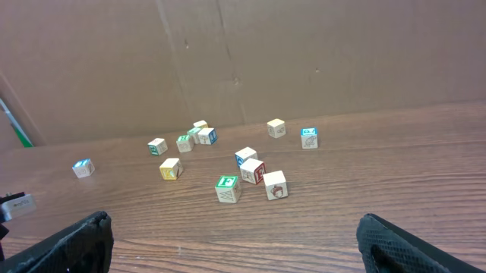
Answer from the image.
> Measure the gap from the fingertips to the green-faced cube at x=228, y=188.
Roughly 28.6 cm
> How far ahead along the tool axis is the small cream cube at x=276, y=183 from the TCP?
Roughly 23.0 cm
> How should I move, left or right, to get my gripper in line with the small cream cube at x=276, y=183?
Right
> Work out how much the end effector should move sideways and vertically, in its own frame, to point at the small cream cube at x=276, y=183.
Right by 5.0 cm, down by 14.3 cm
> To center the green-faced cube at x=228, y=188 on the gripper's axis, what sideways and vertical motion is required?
Left by 2.0 cm, down by 15.9 cm
